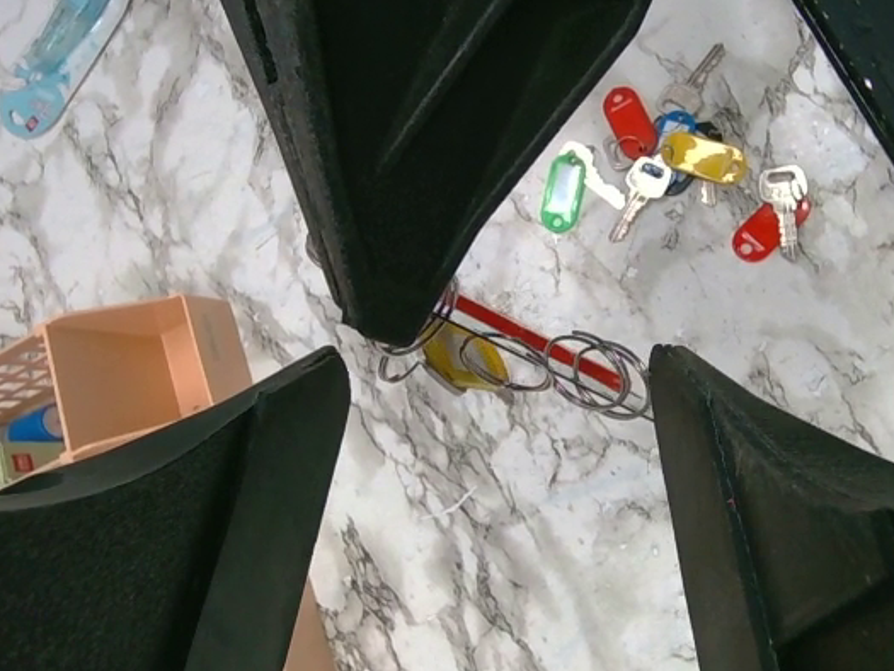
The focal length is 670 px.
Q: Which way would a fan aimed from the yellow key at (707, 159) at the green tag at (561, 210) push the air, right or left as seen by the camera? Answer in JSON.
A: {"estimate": "left"}
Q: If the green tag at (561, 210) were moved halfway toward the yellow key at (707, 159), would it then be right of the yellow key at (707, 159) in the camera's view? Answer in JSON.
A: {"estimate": "no"}
